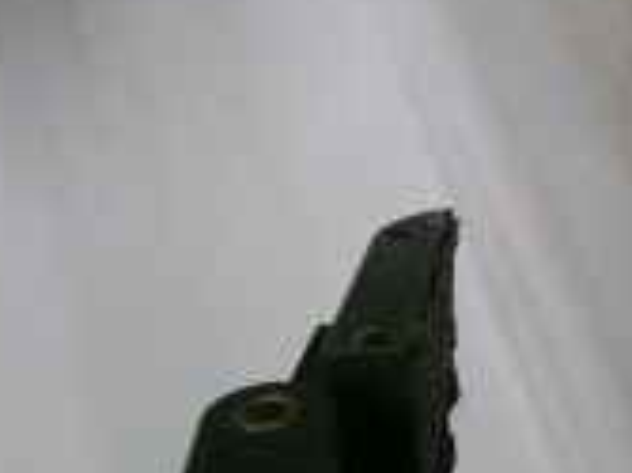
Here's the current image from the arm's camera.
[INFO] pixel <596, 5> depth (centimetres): 24.3
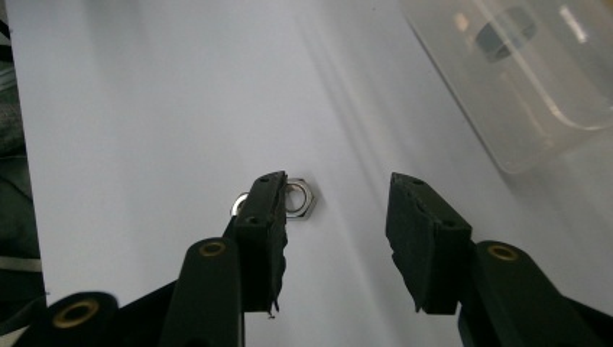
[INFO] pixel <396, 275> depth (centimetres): 15.8
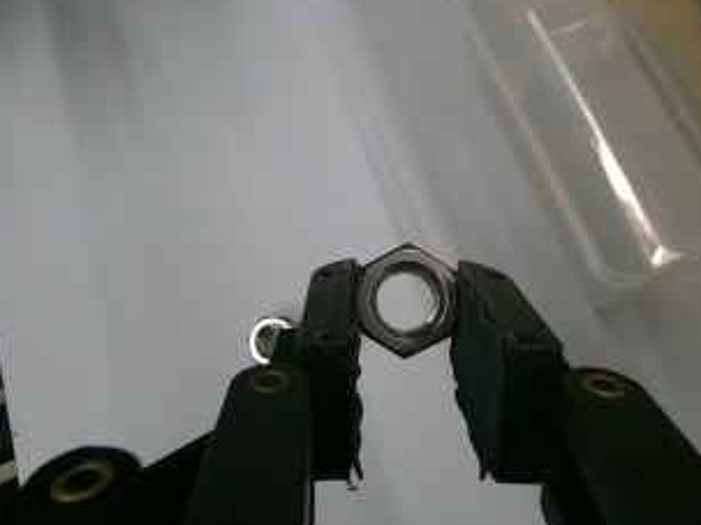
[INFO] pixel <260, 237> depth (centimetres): 23.6
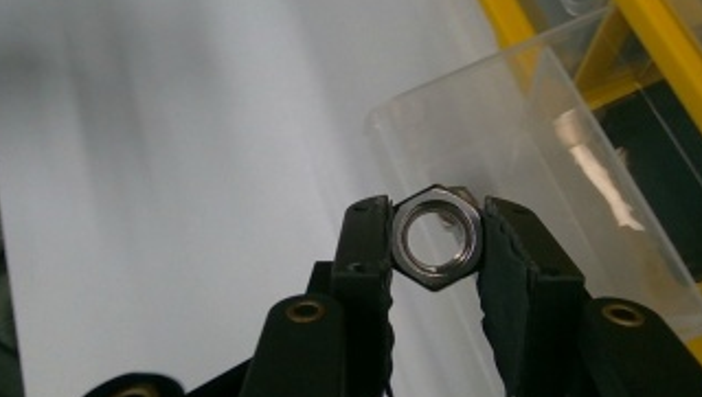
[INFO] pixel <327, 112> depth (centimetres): 30.4
